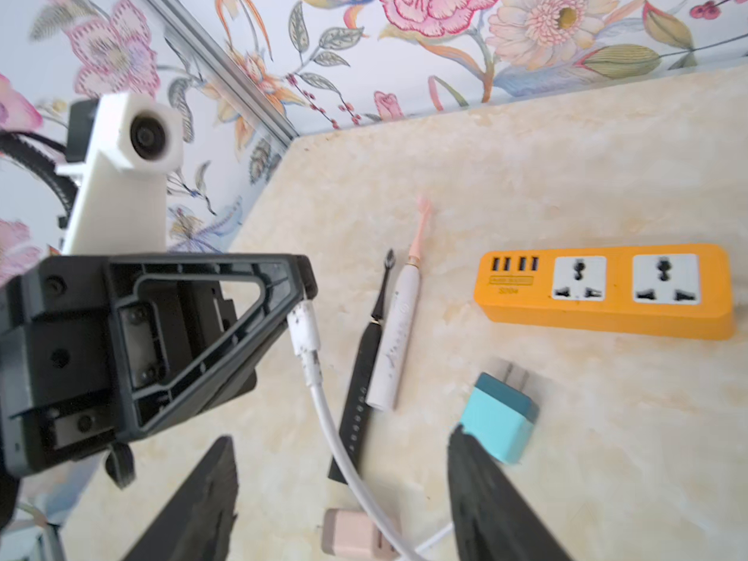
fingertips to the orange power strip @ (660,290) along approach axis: 15 cm
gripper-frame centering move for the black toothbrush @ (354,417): right: 1 cm / down: 21 cm
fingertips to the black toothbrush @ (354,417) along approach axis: 19 cm
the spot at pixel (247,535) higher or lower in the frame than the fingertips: lower
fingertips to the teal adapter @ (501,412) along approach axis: 14 cm
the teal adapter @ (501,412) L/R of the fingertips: right
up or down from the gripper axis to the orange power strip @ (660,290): down
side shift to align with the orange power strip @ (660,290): right: 20 cm
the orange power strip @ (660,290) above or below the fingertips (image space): above
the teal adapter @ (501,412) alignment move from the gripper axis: right: 11 cm / down: 14 cm
